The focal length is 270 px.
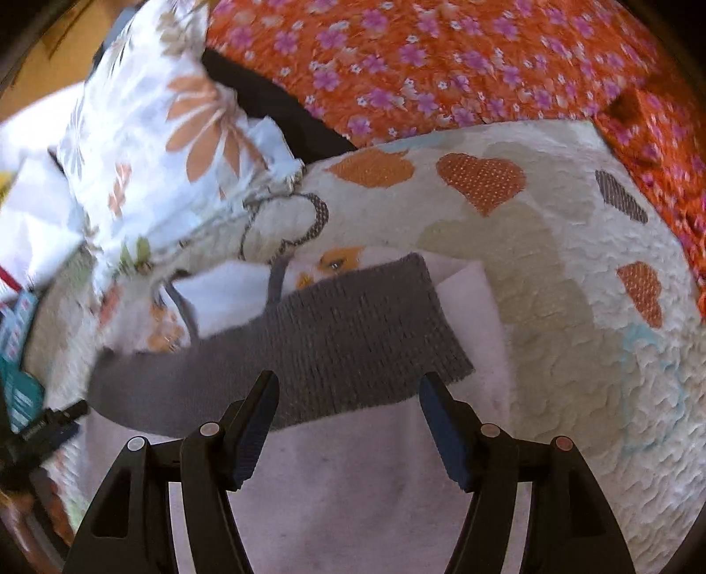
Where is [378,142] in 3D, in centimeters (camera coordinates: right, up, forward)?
(4.2, 22.7, 33.5)

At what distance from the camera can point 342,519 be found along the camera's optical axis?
3.88 inches

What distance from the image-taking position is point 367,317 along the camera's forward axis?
5.90 inches

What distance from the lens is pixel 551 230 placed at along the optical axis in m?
0.168

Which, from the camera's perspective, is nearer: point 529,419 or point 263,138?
point 529,419

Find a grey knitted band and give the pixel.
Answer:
[318,349]

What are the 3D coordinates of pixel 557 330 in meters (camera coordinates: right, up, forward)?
(0.136, -0.018, 0.139)

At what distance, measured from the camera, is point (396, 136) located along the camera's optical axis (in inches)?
12.79

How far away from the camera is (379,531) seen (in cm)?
9.2

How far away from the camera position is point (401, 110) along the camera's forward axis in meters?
0.288

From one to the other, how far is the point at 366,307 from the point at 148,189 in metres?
0.317

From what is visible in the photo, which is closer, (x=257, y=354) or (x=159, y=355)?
(x=257, y=354)

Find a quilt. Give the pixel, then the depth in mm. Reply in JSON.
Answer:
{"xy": [552, 274], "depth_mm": 155}

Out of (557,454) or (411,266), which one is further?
(411,266)

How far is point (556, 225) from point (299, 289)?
208 mm

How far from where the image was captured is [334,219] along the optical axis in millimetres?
237

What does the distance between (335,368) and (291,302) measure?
0.052 metres

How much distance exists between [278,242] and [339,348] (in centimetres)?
14.6

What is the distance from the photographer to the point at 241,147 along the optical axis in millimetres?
264
